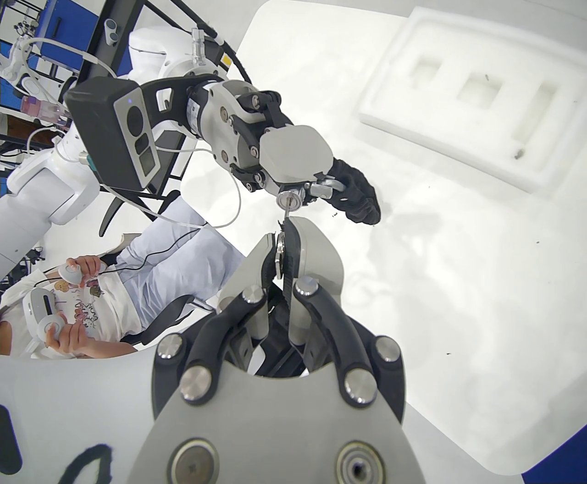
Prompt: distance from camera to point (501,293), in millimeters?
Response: approx. 319 mm

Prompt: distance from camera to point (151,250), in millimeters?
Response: approx. 807 mm

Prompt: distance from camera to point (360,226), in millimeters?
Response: approx. 429 mm

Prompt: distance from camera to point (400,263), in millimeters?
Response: approx. 393 mm

